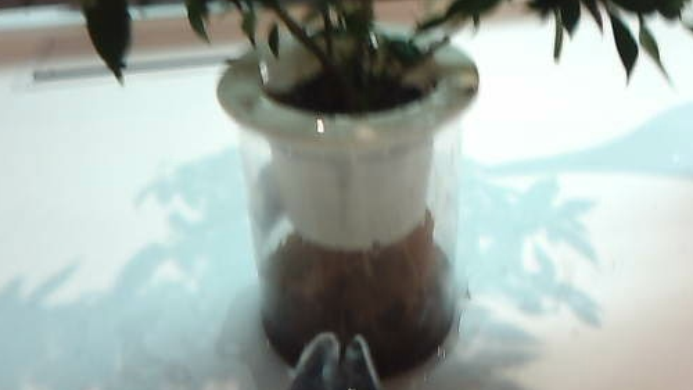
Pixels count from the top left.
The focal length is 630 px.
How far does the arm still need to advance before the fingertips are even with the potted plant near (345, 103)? about 173 mm
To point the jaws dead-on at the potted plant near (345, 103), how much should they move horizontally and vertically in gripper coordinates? left by 17 mm / down by 49 mm
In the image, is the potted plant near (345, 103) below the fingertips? no
